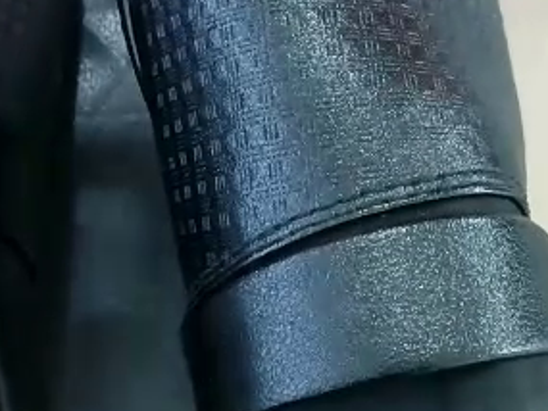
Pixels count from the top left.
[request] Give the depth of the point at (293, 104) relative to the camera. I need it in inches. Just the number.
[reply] 4.2
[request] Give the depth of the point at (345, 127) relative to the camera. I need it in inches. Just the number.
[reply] 4.2
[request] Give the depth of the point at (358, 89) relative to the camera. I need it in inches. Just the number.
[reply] 4.2
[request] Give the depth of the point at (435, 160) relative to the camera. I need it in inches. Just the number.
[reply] 4.2
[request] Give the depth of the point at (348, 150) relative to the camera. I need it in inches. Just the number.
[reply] 4.2
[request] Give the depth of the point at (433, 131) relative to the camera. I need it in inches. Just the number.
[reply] 4.2
